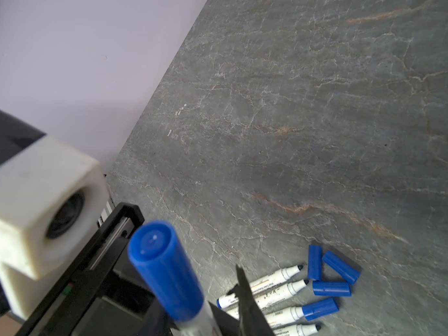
Would a block dropped immediately to the image-right of the cap near (320, 308) crowd the space between the cap near (320, 308) and the pen near (168, 269)?
(A) no
(B) yes

(A)

Seen from the camera, is the motion left or right when the hand shifts sideways from where the pen near (168, 269) is to where the cap near (320, 308) is?
(A) right
(B) left

(A)

Consider two claims. First: the pen near (168, 269) is farther from the lens than the cap near (320, 308). Second: the cap near (320, 308) is farther from the lens than the pen near (168, 269). Which one is wrong, the first claim or the second claim?
(A) the first claim
(B) the second claim

(A)

